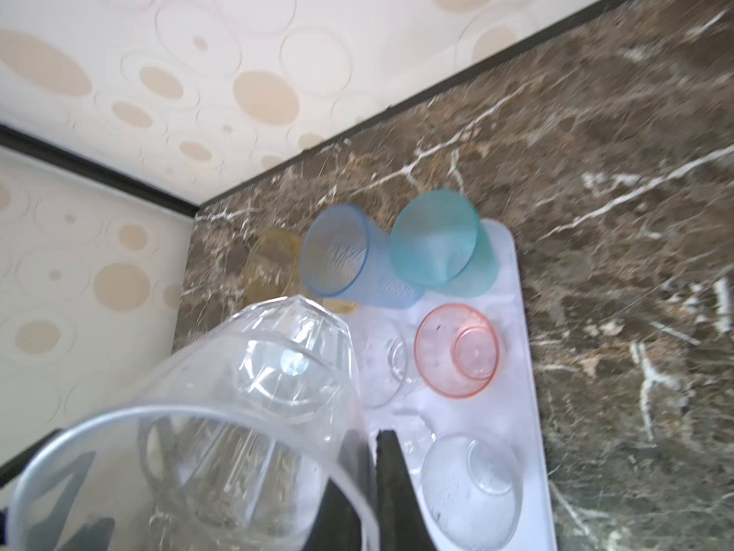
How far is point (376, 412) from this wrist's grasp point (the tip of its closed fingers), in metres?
0.301

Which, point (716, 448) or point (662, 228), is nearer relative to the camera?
point (716, 448)

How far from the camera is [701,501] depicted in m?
0.219

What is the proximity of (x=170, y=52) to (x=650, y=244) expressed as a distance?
0.612 m

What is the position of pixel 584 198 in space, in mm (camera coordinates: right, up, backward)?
(214, 71, -300)

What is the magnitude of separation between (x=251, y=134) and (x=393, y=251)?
1.498ft

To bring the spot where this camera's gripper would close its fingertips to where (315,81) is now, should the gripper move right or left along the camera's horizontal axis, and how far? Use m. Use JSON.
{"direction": "left", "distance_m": 0.080}

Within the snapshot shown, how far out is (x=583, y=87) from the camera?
1.055ft

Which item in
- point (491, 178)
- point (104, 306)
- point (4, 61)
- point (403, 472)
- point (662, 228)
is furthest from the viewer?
point (104, 306)

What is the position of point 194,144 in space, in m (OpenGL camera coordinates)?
(-0.341, 0.242, -0.612)

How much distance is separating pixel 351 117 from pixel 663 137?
1.369ft

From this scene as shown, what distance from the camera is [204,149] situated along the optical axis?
24.67 inches

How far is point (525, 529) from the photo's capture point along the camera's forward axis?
0.269 m

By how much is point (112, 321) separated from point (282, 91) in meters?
0.588

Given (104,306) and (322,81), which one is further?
(104,306)

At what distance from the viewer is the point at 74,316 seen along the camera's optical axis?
62.7 centimetres

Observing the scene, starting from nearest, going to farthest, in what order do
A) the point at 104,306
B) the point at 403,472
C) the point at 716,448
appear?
the point at 403,472 → the point at 716,448 → the point at 104,306

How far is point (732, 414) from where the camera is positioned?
0.718 ft

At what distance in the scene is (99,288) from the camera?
0.667m

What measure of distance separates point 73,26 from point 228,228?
35.4cm

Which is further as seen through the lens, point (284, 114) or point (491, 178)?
point (284, 114)

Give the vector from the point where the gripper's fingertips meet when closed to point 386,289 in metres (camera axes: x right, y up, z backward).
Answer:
(0.019, 0.037, -0.207)

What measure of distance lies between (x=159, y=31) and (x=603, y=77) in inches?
21.16

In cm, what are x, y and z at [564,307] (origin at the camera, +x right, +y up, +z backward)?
(18.7, -2.9, -29.1)

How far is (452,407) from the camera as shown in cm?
32.7

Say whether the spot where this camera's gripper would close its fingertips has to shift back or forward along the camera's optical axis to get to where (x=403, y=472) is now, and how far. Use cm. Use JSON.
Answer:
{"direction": "back", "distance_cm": 1.9}

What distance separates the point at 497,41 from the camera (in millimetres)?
400
